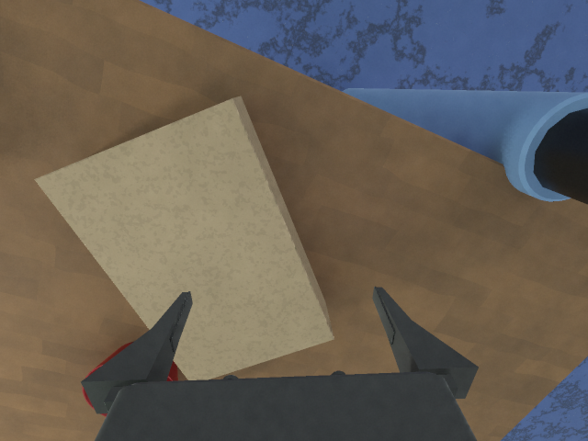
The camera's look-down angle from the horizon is 66°.
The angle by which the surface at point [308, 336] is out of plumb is 90°.
